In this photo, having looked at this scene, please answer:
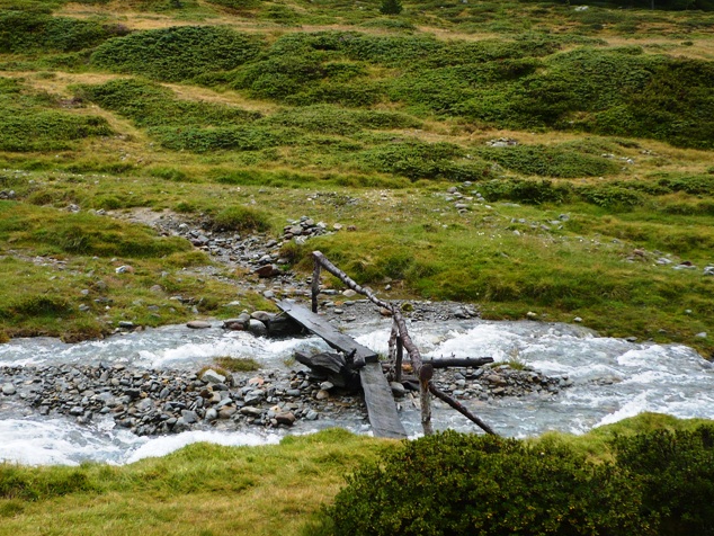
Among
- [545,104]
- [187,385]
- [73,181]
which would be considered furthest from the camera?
[545,104]

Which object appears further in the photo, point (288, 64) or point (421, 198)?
point (288, 64)

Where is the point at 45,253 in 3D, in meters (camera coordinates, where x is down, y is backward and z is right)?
(-0.50, -23.09, -11.16)

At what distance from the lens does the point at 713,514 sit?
26.1 ft

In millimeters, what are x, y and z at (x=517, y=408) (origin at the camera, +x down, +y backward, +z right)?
(3267, -15030, 3739)

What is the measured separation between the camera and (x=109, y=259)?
75.9 ft

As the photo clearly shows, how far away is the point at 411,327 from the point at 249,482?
10.3m

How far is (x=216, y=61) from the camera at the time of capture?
54.7 metres

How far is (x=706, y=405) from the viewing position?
1519 centimetres

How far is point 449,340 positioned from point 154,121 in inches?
1267

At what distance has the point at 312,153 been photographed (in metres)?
37.3

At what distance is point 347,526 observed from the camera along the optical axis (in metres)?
7.50

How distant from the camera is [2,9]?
64625 millimetres

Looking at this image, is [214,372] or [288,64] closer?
[214,372]

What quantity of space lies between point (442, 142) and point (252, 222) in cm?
1597

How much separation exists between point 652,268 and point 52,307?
20.2 meters

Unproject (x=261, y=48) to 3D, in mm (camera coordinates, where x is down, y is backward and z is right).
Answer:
(-19182, -56454, -8334)

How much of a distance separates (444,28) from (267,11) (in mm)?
21117

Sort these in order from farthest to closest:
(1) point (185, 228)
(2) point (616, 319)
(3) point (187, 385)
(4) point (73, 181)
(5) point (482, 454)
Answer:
(4) point (73, 181), (1) point (185, 228), (2) point (616, 319), (3) point (187, 385), (5) point (482, 454)

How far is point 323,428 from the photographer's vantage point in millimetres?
13460

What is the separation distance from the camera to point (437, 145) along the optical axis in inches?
1496

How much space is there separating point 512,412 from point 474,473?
285 inches

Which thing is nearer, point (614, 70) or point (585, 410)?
point (585, 410)
